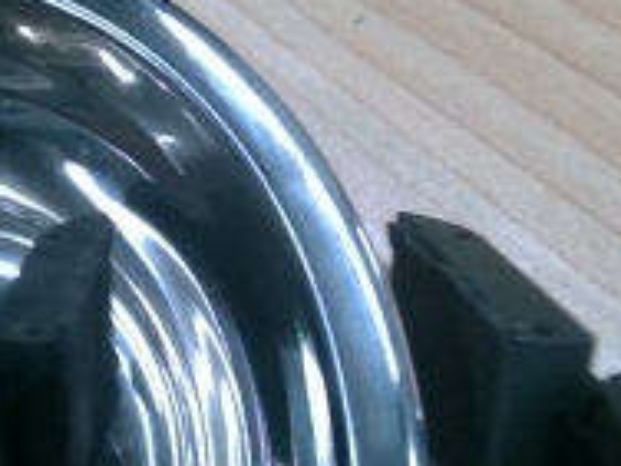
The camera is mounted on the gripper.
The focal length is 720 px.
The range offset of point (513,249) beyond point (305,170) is 4.3 cm.
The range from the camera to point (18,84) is 8.6 cm.
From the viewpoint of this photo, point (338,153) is 12.4 cm away.
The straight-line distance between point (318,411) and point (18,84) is 5.4 cm.
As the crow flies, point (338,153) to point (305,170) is 5.0 cm.
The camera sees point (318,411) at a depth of 6.9 cm.
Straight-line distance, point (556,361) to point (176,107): 4.8 cm.
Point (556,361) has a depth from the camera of 7.2 cm.
